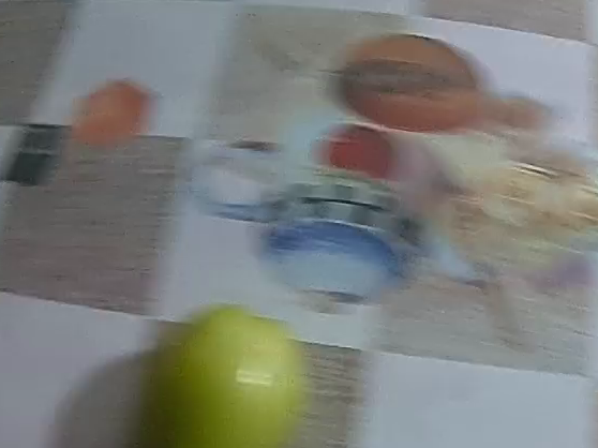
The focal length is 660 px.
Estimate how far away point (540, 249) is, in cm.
20.0
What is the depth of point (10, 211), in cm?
20.2
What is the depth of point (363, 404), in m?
0.184
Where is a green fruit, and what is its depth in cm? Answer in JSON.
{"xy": [221, 404], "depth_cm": 14.9}
